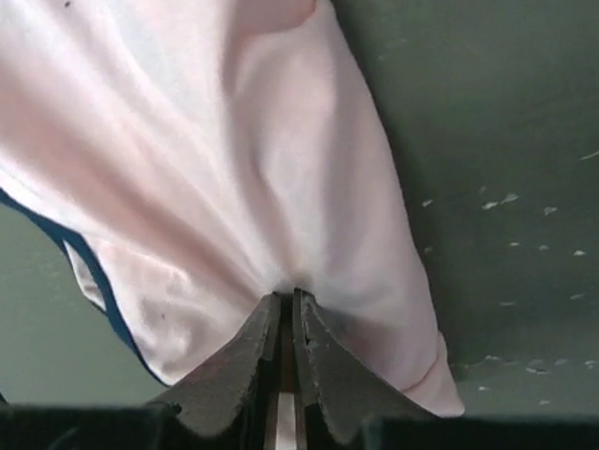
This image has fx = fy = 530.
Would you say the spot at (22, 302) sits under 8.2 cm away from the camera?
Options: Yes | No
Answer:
No
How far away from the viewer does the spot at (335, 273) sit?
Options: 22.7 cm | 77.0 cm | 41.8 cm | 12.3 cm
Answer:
12.3 cm
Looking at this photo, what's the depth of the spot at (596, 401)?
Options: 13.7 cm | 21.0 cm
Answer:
13.7 cm
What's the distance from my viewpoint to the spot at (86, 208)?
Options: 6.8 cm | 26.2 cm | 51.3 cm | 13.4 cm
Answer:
13.4 cm
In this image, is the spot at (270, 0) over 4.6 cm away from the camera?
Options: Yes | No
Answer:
Yes
